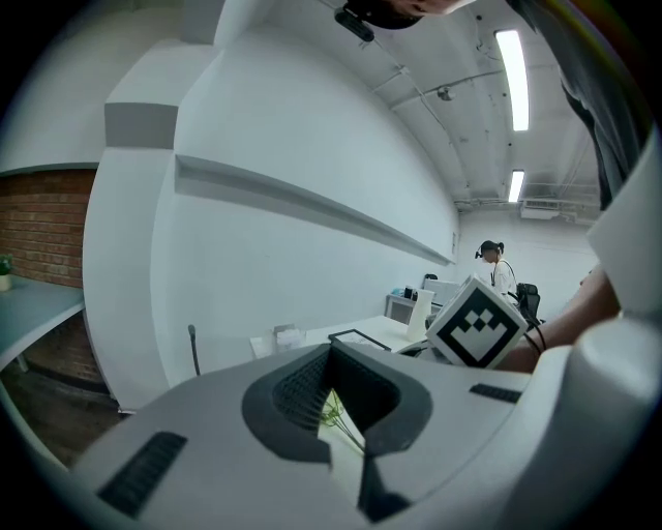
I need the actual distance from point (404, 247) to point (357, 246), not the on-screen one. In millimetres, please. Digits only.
922
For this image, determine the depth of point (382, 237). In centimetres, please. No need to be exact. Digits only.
160
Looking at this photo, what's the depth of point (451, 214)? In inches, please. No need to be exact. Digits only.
124
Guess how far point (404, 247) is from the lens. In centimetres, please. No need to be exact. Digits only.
194
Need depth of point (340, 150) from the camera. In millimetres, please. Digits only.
1021
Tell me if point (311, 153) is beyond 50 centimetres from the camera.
Yep
